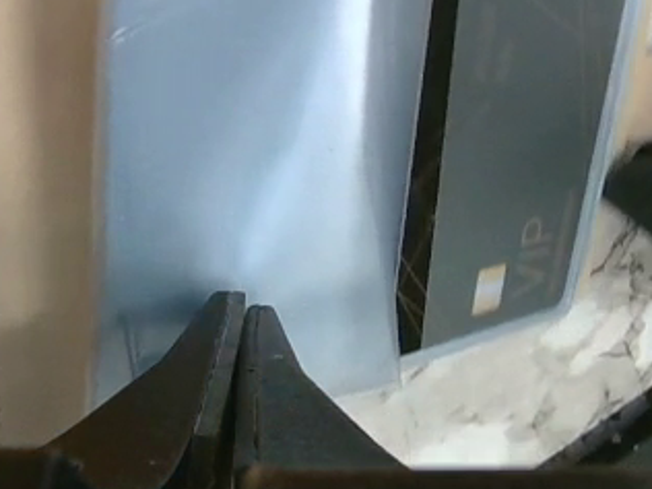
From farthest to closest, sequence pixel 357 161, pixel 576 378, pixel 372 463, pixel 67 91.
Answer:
pixel 576 378 > pixel 357 161 > pixel 67 91 > pixel 372 463

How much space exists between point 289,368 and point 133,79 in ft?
0.163

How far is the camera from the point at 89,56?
11.8 centimetres

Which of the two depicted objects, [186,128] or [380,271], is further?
[380,271]

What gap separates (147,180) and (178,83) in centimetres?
1.6

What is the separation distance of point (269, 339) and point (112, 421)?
0.037 meters

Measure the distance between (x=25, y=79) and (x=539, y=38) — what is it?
0.325ft

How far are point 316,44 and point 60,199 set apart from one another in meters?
0.050

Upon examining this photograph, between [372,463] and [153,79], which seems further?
[153,79]

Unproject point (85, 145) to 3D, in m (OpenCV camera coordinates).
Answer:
(-0.037, -0.015, 0.123)

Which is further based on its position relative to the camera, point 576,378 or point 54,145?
point 576,378

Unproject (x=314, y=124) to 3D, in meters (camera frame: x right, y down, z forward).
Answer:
(-0.002, -0.021, 0.142)

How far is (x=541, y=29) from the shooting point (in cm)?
16.0

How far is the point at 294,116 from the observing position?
14.0 centimetres

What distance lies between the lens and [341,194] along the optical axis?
0.152 m

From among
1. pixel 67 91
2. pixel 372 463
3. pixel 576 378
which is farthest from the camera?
pixel 576 378

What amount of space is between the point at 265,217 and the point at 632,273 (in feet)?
0.458

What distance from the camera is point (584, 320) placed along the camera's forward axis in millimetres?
236

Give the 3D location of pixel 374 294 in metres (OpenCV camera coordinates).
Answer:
(0.010, 0.010, 0.167)

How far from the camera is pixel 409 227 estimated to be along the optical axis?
163mm

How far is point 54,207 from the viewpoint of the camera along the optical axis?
4.88 inches

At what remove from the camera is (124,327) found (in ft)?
0.449

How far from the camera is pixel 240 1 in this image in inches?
4.95
